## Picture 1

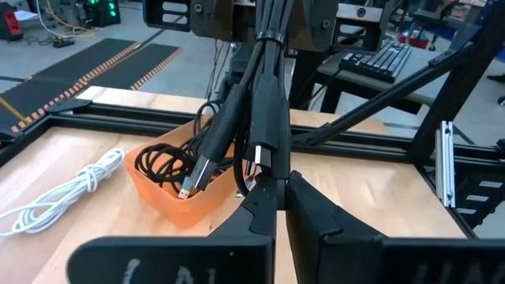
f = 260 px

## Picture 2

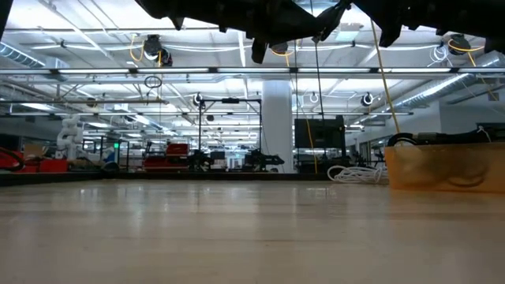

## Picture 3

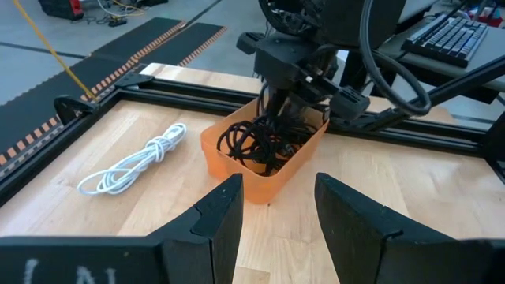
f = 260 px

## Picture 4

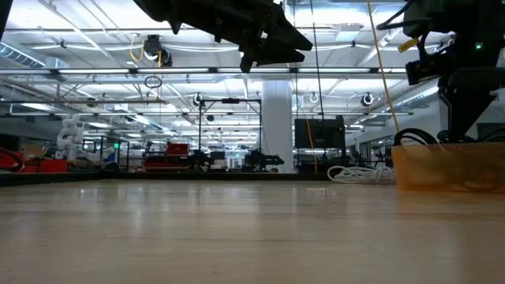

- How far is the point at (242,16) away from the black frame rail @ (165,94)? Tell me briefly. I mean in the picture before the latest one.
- Around 367.4 cm.
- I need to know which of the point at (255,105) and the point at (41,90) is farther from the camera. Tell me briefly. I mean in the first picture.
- The point at (41,90), I'd say.
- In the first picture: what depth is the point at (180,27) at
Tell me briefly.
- I'd estimate 20.8 cm.
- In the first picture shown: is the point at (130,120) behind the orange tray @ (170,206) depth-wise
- yes
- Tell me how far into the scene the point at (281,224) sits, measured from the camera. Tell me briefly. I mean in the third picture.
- The point at (281,224) sits about 33.3 cm away.
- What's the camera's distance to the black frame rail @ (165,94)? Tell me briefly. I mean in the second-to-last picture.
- That's 51.8 cm.
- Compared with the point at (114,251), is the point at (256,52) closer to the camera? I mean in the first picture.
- no
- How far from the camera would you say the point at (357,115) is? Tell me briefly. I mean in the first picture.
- About 45.9 cm from the camera.
